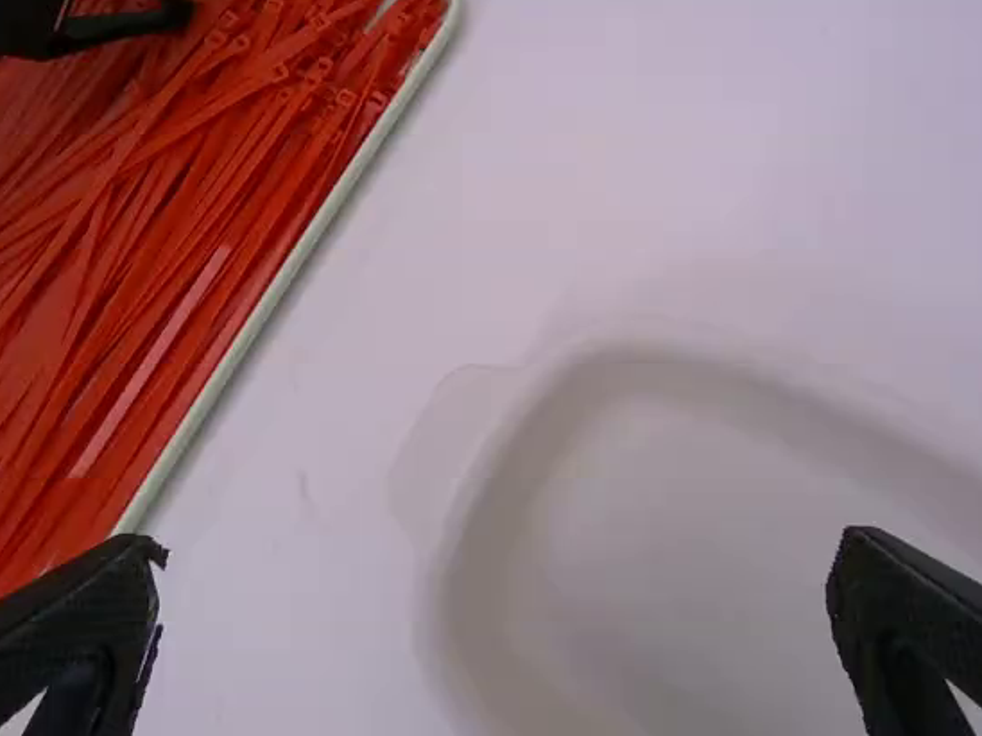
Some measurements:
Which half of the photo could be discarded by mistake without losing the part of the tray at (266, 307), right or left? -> right
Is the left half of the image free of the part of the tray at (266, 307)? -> no
